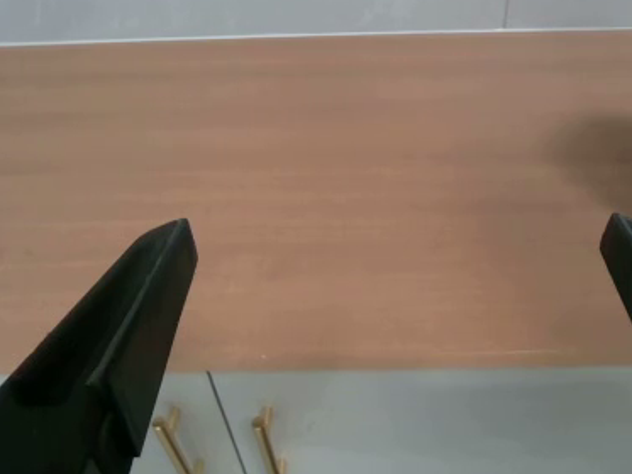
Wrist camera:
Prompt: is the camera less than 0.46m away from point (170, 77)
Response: No.

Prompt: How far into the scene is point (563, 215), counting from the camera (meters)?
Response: 0.509

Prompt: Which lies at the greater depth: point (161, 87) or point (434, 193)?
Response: point (161, 87)

